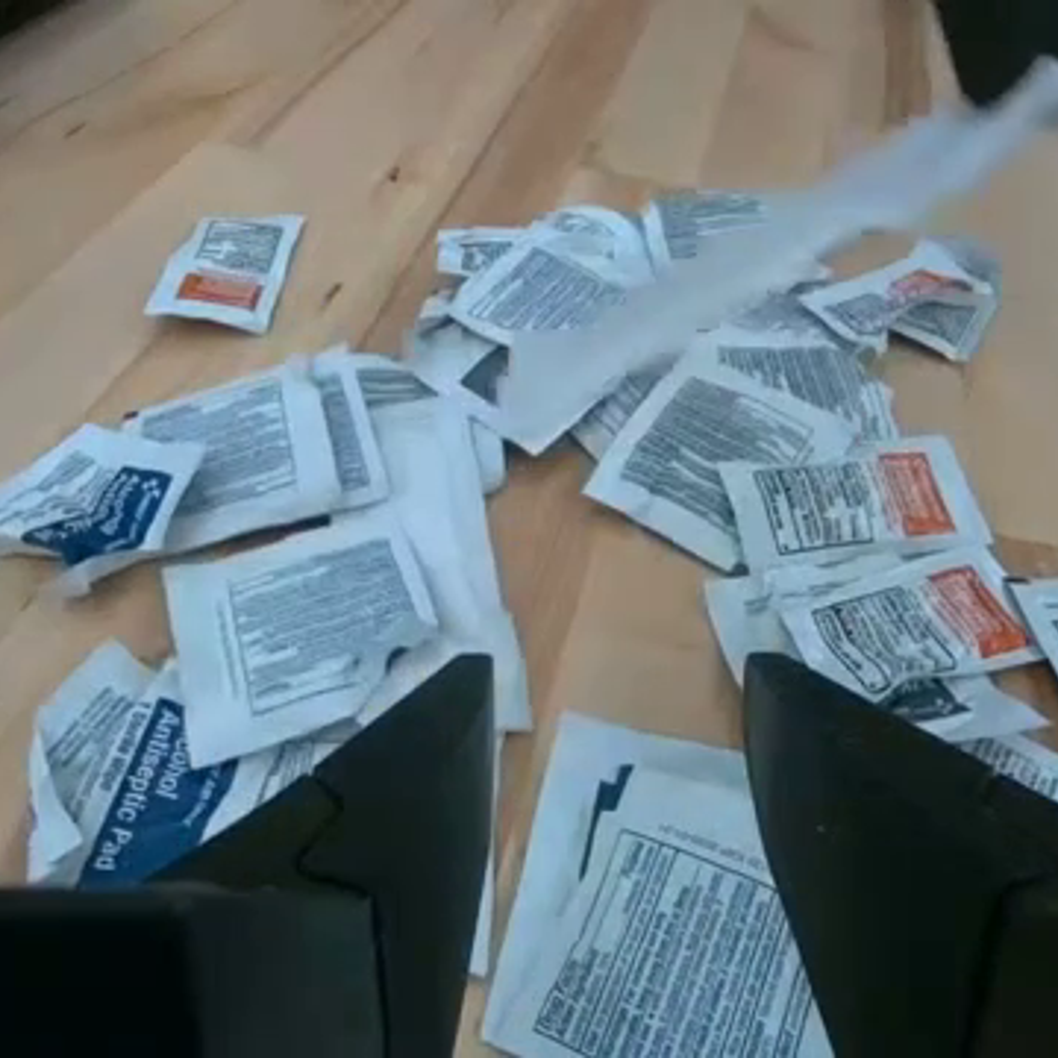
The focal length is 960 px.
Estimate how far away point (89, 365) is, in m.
0.25
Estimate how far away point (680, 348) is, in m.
0.26
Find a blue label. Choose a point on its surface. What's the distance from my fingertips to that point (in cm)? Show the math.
Where the fingertips would meet: pixel (626, 703), depth ≈ 11.0 cm
Blue label: pixel (104, 530), depth ≈ 20.1 cm
Ahead = object depth - fingertip depth = 20.1 - 11.0 = 9.1 cm
Right of the fingertips ≈ -10.2 cm
Down from the fingertips ≈ -2.0 cm
Distance = sqrt(ahead^2 + right^2 + down^2) = sqrt(9.1^2 + (-10.2)^2 + (-2.0)^2) = 13.8 cm
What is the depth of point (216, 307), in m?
0.26
